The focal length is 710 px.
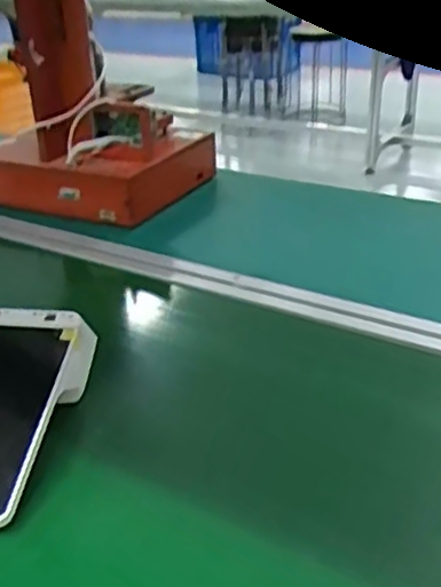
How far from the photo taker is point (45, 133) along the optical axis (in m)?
0.86

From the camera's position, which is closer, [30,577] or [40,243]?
[30,577]

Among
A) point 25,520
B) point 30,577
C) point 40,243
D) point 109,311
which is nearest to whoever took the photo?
point 30,577

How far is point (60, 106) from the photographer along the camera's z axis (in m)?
0.87

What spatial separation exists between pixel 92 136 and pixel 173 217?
0.471 feet

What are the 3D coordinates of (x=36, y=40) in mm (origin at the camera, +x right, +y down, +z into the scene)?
(-216, -296, 845)

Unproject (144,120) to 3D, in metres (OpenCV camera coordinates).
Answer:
(-0.092, -0.210, 0.874)

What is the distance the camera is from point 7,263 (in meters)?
1.05

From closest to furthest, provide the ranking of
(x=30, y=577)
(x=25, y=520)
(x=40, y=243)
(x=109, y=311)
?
(x=30, y=577), (x=25, y=520), (x=40, y=243), (x=109, y=311)

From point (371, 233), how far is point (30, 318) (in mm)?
586

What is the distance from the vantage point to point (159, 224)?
90.7cm

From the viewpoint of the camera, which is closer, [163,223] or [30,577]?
[30,577]

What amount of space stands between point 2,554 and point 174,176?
1.968 feet

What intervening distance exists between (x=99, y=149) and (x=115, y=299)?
20.5 cm

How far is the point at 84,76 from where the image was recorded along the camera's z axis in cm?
88.1

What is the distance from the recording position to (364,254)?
0.98 meters

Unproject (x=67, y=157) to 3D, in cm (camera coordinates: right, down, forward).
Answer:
(-18.9, -16.7, 87.8)

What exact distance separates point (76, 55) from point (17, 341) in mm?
450

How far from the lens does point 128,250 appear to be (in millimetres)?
792

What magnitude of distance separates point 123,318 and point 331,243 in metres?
0.31

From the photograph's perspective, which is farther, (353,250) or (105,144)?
(353,250)

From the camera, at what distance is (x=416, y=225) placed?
102.3cm

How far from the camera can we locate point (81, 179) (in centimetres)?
84.9
